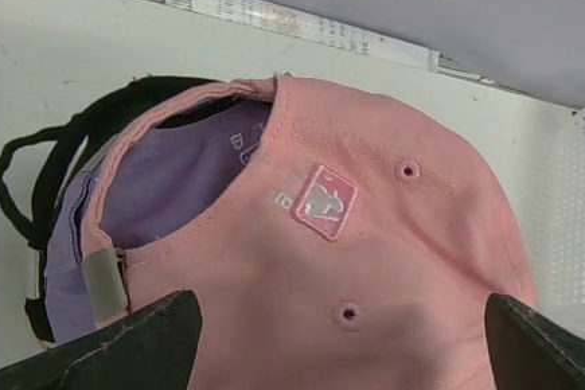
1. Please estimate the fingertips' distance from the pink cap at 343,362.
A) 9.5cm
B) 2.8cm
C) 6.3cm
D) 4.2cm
D
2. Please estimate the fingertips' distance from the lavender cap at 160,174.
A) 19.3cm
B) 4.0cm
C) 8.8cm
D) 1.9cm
C
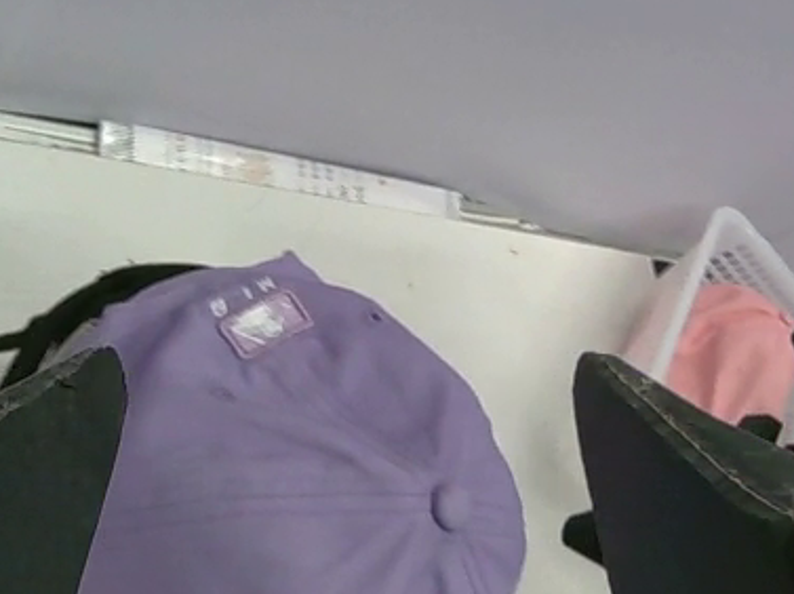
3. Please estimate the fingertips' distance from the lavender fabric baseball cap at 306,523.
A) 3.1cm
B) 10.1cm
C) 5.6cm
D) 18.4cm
B
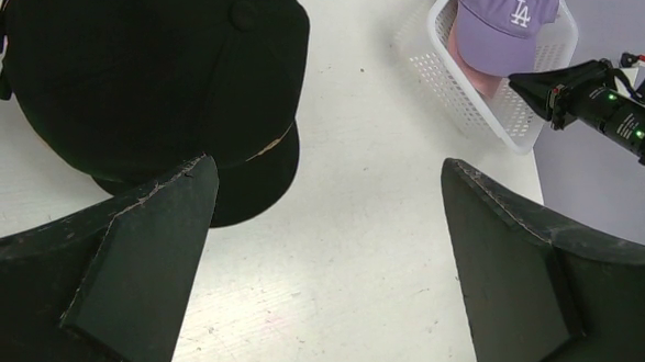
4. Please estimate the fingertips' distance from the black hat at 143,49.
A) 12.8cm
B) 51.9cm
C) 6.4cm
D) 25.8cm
A
